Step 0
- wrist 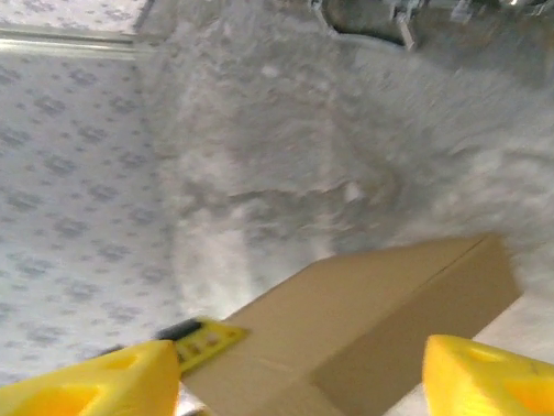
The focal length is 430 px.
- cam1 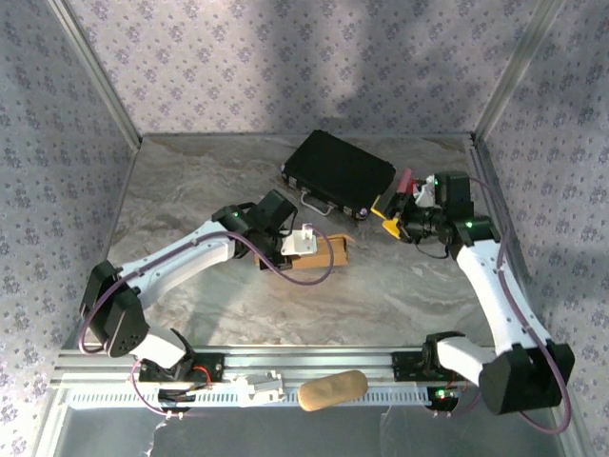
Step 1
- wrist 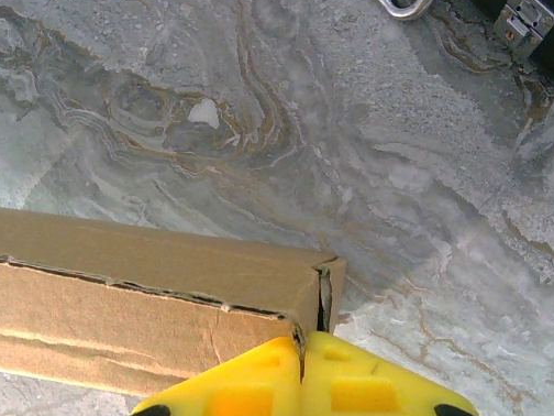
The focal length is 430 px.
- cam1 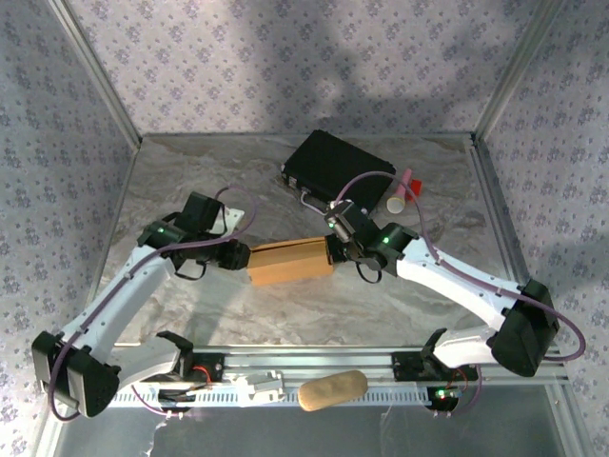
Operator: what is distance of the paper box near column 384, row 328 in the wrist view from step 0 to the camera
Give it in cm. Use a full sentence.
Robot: Looking through the camera, the paper box near column 384, row 328 in the wrist view from step 0 is about 21.1 cm away.
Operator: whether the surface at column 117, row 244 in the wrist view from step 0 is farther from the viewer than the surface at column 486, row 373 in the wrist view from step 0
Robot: Yes
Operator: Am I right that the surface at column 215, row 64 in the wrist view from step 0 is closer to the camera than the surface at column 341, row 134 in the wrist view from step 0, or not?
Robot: No
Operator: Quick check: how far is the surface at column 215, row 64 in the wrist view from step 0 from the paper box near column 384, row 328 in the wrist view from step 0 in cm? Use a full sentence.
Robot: The distance separating the surface at column 215, row 64 in the wrist view from step 0 and the paper box near column 384, row 328 in the wrist view from step 0 is roughly 46.6 cm.
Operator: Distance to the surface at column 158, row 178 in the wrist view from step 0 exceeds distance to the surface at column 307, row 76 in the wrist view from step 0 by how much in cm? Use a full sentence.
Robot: From the camera, the surface at column 158, row 178 in the wrist view from step 0 is more distant than the surface at column 307, row 76 in the wrist view from step 0 by 41.4 cm.
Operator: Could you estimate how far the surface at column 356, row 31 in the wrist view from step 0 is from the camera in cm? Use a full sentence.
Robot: The camera's distance to the surface at column 356, row 31 in the wrist view from step 0 comes out to 35.8 cm.
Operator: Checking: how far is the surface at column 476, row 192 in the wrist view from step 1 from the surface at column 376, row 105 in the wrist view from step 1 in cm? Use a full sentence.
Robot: Between the surface at column 476, row 192 in the wrist view from step 1 and the surface at column 376, row 105 in the wrist view from step 1, the distance is 7.7 cm.
